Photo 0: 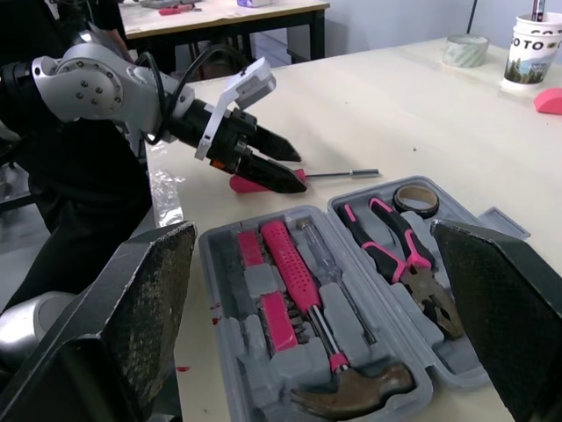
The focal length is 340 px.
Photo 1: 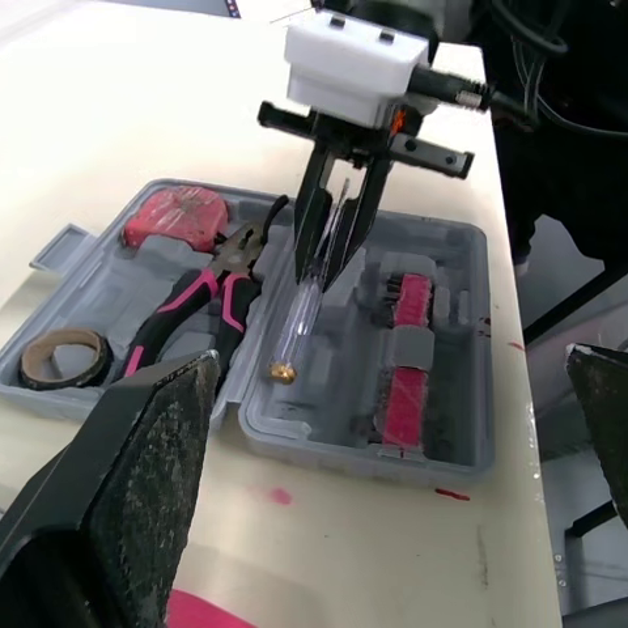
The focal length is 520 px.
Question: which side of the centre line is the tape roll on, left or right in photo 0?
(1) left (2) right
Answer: 2

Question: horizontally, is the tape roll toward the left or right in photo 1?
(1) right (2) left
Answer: 2

